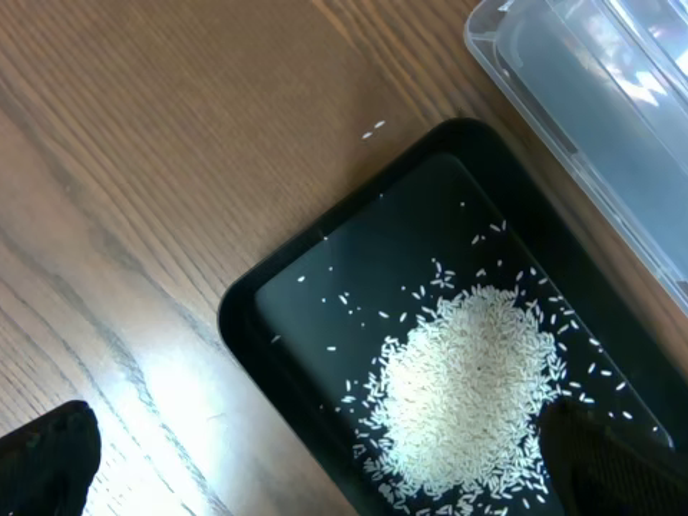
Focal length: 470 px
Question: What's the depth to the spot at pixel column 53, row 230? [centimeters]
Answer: Approx. 27.2 cm.

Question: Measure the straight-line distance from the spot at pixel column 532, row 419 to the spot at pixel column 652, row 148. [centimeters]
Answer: Approx. 18.7 cm.

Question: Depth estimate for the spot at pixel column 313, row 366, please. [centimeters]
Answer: Approx. 28.3 cm.

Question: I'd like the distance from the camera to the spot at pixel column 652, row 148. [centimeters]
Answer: Approx. 30.4 cm.

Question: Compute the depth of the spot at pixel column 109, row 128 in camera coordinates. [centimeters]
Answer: Approx. 27.6 cm.

